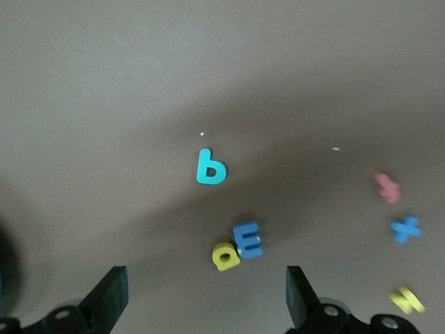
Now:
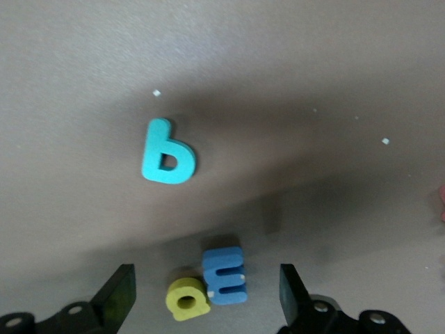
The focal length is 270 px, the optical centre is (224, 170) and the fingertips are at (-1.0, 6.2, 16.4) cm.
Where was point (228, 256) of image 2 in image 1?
[249, 225]
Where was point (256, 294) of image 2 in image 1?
[268, 250]
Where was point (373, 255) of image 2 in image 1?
[339, 218]
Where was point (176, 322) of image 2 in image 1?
[219, 272]
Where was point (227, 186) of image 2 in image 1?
[245, 183]
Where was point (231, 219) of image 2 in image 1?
[249, 202]
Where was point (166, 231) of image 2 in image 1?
[210, 213]
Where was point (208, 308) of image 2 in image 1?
[238, 261]
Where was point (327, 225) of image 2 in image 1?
[308, 201]
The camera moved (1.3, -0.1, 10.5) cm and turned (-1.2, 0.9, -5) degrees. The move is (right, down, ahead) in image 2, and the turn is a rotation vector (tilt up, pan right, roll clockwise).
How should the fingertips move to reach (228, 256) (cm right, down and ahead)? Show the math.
Same point in image 1: (249, 225)
Lens distortion: small
Without the rotation = (249, 225) rotated by (1.2, -0.9, 5) degrees = (240, 221)
Disparity in y = 221 - 256 = -35 px
Pixels from centre = 221 - 170 = 51 px
Depth = (focal length * move down - pixels from centre * move ahead) / disparity = (270 * (-0.1) - 51 * 10.5) / (-35) = (-27 - 535.5) / (-35) = -562.5 / (-35) = 16.1 cm
Right of the camera = (x - centre x) * depth / focal length = (228 - 224) * 16.1 / 270 = 0.2 cm
Down from the camera = (y - centre y) * depth / focal length = (256 - 170) * 16.1 / 270 = 5.1 cm
From the fingertips = (right, down, depth) - fingertips = (0.2, 5.1, 16.1) - (-1.0, 6.2, 16.4) = (1.2, -1.1, -0.3) cm
Would the fingertips close on that exact spot? maybe
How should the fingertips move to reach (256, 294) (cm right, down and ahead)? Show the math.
Same point in image 1: (268, 250)
Lens distortion: small
Without the rotation = (268, 250) rotated by (1.2, -0.9, 5) degrees = (257, 247)
Disparity in y = 247 - 294 = -47 px
Pixels from centre = 247 - 170 = 77 px
Depth = (focal length * move down - pixels from centre * move ahead) / disparity = (270 * (-0.1) - 77 * 10.5) / (-47) = (-27 - 808.5) / (-47) = -835.5 / (-47) = 17.8 cm
Right of the camera = (x - centre x) * depth / focal length = (256 - 224) * 17.8 / 270 = 2.1 cm
Down from the camera = (y - centre y) * depth / focal length = (294 - 170) * 17.8 / 270 = 8.2 cm
From the fingertips = (right, down, depth) - fingertips = (2.1, 8.2, 17.8) - (-1.0, 6.2, 16.4) = (3.1, 2.0, 1.4) cm
Would the fingertips close on that exact spot? no
